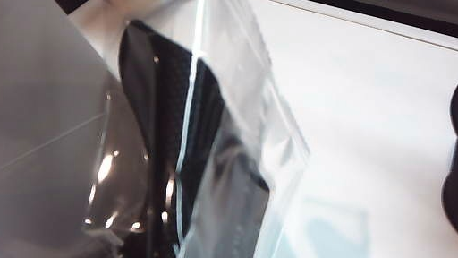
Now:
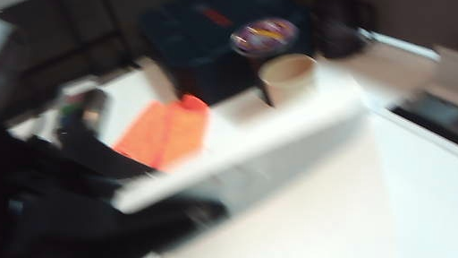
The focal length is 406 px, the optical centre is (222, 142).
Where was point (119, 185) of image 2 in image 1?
out of view
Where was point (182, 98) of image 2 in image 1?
hidden
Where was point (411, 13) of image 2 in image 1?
out of view
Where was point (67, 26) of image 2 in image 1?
out of view
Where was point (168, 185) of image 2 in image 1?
out of view
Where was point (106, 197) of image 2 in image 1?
out of view
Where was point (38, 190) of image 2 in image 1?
out of view
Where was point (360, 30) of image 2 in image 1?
out of view
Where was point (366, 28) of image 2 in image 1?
out of view
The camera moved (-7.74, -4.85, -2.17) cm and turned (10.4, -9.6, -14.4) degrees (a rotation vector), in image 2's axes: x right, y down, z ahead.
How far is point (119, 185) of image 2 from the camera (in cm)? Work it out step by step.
Same point in image 1: out of view, so can't triangulate
Depth ≈ 20.2 cm
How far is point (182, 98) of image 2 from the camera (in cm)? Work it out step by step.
Same point in image 1: hidden, so can't triangulate
Depth ≈ 77.4 cm
